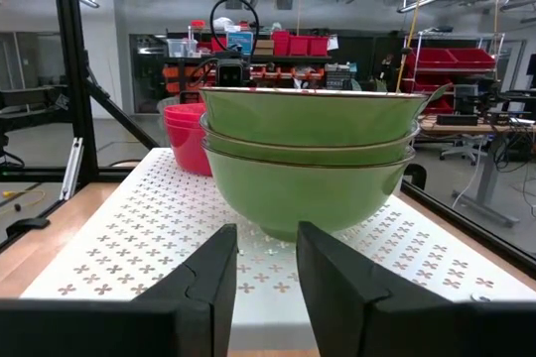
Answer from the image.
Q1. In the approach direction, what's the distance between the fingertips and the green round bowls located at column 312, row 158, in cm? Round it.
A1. 6 centimeters

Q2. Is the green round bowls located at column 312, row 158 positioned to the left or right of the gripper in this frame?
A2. right

